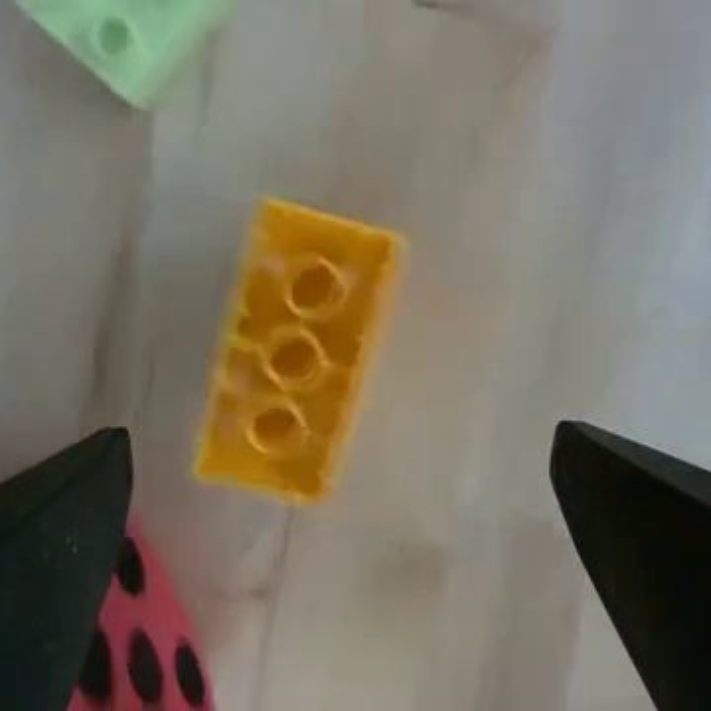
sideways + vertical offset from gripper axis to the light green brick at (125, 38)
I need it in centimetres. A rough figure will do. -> 4 cm left, 7 cm up
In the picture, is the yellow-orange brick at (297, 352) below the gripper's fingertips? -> no
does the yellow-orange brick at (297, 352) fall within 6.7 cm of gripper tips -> yes
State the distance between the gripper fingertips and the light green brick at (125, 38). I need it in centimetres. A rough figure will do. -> roughly 9 cm
